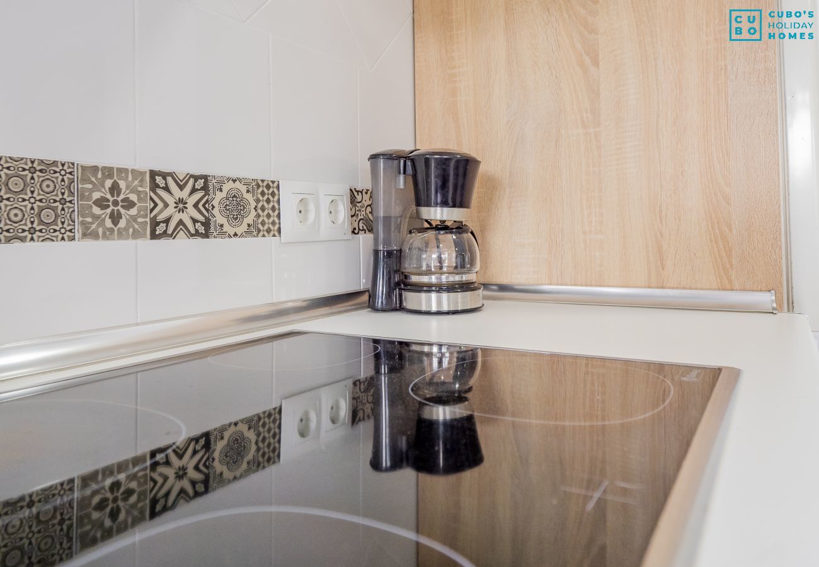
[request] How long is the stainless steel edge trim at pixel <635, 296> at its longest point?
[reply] 2 feet.
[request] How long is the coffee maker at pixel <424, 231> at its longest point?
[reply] 1 foot.
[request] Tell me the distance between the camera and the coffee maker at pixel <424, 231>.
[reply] 5 feet.
